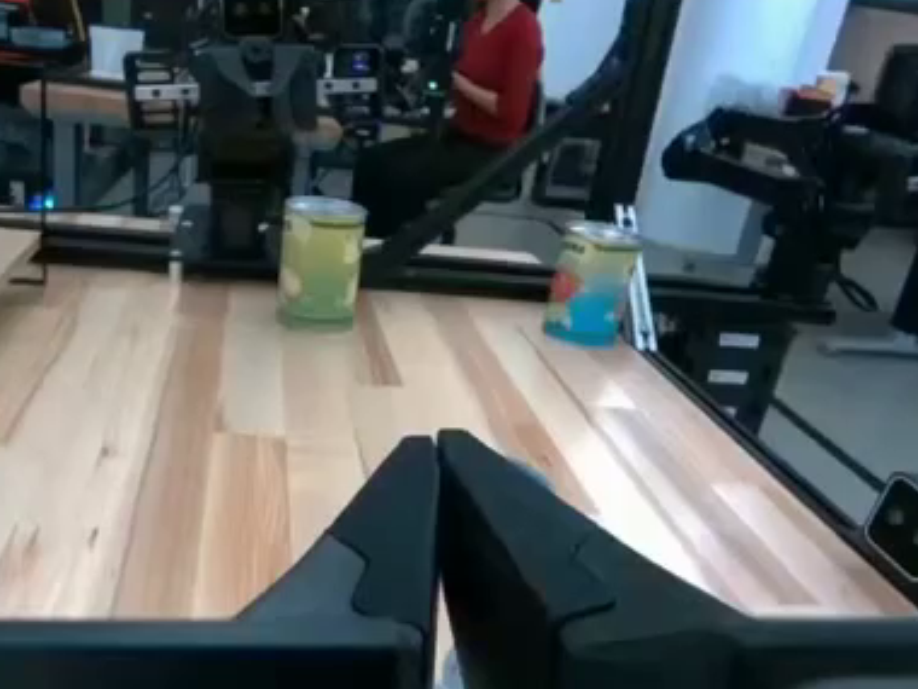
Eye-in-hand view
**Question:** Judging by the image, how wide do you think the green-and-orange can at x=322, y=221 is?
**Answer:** 6.3 cm

